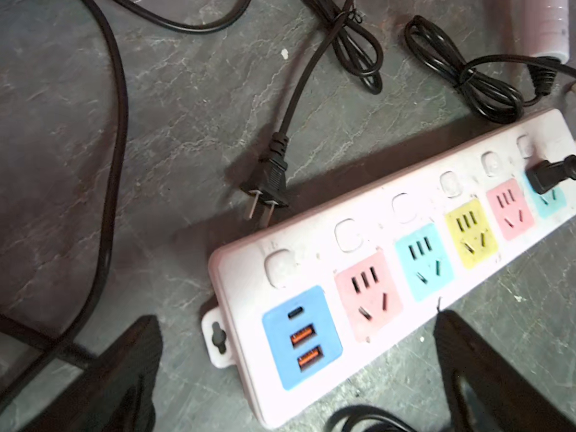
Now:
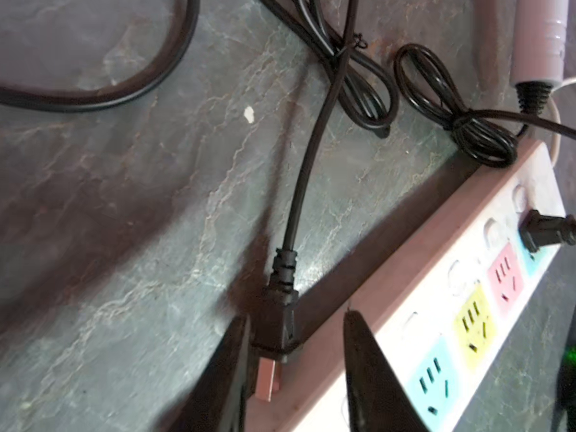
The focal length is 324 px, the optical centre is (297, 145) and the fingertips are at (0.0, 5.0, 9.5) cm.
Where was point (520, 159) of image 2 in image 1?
[527, 116]
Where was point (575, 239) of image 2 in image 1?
out of view
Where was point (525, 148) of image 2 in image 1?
[535, 110]
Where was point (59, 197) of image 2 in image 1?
[168, 77]
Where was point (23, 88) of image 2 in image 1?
[158, 18]
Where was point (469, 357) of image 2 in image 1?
[463, 253]
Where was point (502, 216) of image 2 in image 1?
[505, 154]
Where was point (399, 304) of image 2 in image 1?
[386, 181]
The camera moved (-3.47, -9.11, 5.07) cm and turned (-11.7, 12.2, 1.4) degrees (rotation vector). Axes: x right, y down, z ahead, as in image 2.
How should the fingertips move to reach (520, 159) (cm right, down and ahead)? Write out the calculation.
Same point in image 1: (527, 116)
Lens distortion: small
With the camera's turn undone = (527, 116) rotated by (11.7, -12.2, -1.4) degrees = (441, 50)
Disparity in y = 50 - 159 = -109 px
Pixels from centre = 50 - 145 = -95 px
Depth = (focal length · move down - pixels from centre · move ahead) / disparity = (324 · (-9.11) - (-95) · 5.07) / (-109) = (-2951.64 - (-481.65)) / (-109) = -2469.99 / (-109) = 22.7 cm
Right of the camera = (x - centre x) · depth / focal length = (520 - 297) · 22.7 / 324 = 15.6 cm
Down from the camera = (y - centre y) · depth / focal length = (159 - 145) · 22.7 / 324 = 1.0 cm
From the fingertips = (right, down, depth) - fingertips = (15.6, 1.0, 22.7) - (0.0, 5.0, 9.5) = (15.6, -4.0, 13.2) cm
Between the fingers? no
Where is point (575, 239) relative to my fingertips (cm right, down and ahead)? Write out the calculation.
Same point in image 1: out of view, so can't triangulate
Depth by eye ≈ 20.3 cm
Right of the camera ≈ 17.5 cm
Down from the camera ≈ 5.6 cm
From the fingertips = (right, down, depth) - fingertips = (17.5, 5.6, 20.3) - (0.0, 5.0, 9.5) = (17.5, 0.6, 10.8) cm
Between the fingers? no
